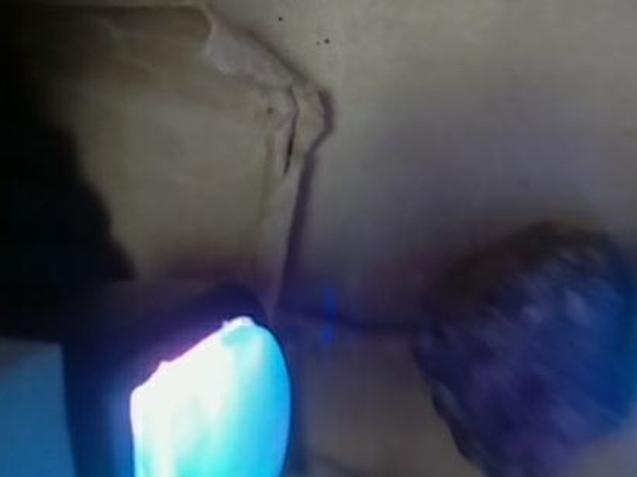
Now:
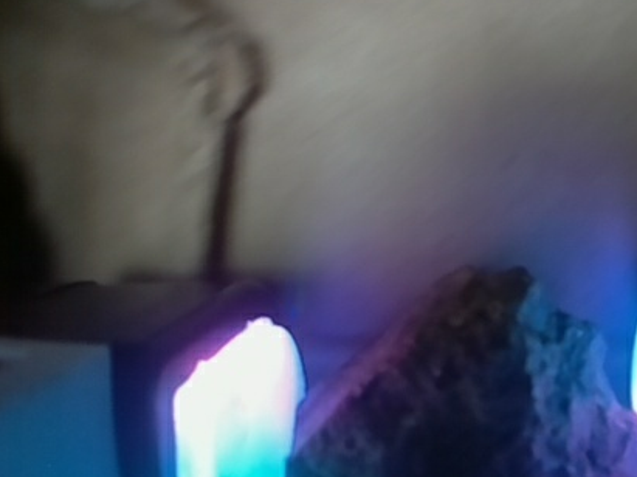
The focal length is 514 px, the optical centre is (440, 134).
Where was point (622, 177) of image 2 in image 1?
[619, 190]
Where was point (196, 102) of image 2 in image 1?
[276, 140]
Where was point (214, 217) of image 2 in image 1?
[291, 234]
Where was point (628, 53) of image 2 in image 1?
[624, 98]
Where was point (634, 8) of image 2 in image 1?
[629, 64]
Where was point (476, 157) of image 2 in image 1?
[509, 178]
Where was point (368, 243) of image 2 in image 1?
[422, 249]
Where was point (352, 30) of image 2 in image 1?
[410, 79]
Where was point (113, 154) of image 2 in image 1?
[198, 184]
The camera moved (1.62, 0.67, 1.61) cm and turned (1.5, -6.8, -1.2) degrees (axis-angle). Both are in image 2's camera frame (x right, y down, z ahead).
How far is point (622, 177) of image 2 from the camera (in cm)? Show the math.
In image 1: (619, 190)
Lens distortion: small
With the camera's turn undone = (619, 190) rotated by (-1.5, 6.8, 1.2) degrees = (690, 211)
Disparity in x = 690 - 622 = 68 px
Pixels from centre = 690 - 440 = 250 px
Depth = (focal length * move right - pixels from centre * move ahead) / disparity = (514 * 1.62 - 250 * 1.61) / 68 = (832.68 - 402.5) / 68 = 430.18 / 68 = 6.3 cm
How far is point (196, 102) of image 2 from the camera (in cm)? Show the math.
In image 1: (276, 140)
Lens distortion: small
With the camera's turn undone = (276, 140) rotated by (-1.5, 6.8, 1.2) degrees = (341, 150)
Disparity in x = 341 - 196 = 145 px
Pixels from centre = 341 - 440 = -99 px
Depth = (focal length * move right - pixels from centre * move ahead) / disparity = (514 * 1.62 - (-99) * 1.61) / 145 = (832.68 - (-159.39)) / 145 = 992.07 / 145 = 6.8 cm
